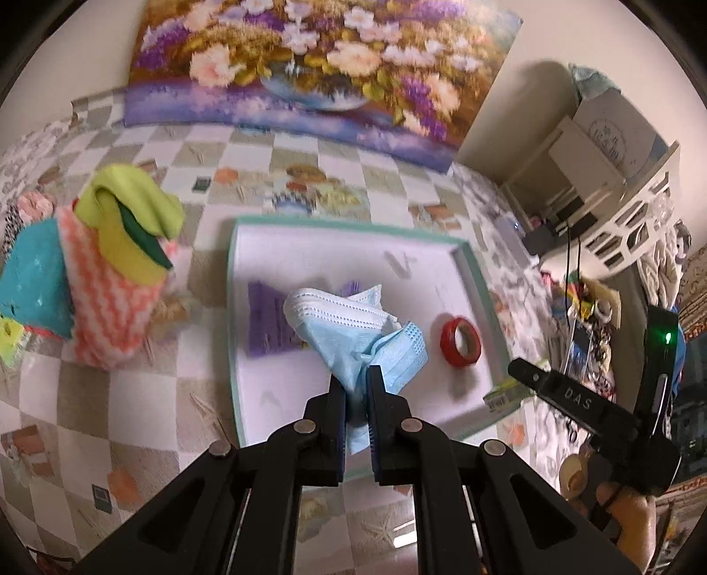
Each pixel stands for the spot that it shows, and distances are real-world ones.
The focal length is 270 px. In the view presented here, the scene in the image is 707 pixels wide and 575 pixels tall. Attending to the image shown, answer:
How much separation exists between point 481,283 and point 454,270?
0.138 feet

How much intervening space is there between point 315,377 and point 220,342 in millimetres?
85

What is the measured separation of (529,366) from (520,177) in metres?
0.61

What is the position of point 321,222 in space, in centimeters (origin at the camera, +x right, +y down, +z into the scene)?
(-3.0, -8.1, 26.2)

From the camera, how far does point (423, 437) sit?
7.0 cm

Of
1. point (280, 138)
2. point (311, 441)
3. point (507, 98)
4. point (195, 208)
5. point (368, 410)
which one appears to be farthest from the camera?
point (507, 98)

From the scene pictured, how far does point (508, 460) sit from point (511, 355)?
326 millimetres

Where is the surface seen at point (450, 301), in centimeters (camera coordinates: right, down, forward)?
(12.0, -0.2, 31.6)

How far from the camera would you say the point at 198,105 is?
0.27m

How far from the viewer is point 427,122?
37.2 centimetres

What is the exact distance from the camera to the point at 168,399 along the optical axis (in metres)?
0.17

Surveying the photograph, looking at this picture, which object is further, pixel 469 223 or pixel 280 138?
pixel 469 223

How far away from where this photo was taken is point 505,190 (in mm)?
580

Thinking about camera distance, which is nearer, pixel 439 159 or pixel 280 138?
pixel 280 138

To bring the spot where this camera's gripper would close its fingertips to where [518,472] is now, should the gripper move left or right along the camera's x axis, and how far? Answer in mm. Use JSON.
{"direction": "right", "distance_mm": 43}

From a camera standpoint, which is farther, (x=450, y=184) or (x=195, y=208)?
(x=450, y=184)

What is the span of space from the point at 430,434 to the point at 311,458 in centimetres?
3.5

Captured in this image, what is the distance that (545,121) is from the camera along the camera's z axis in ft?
1.36

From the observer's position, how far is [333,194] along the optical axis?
322 millimetres

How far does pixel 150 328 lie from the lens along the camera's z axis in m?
0.18

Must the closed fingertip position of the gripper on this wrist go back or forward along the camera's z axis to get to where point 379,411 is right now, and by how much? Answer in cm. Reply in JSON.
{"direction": "back", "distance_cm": 4.4}

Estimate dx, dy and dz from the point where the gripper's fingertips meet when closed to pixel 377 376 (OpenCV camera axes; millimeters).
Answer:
(10, -6, -25)

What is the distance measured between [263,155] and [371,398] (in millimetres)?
341

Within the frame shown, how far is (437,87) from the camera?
0.32 m

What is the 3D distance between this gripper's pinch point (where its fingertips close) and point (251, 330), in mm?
114

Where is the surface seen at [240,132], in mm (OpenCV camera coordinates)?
(-165, -252, 316)

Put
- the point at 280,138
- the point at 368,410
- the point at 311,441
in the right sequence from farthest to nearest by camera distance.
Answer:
the point at 280,138 > the point at 368,410 > the point at 311,441
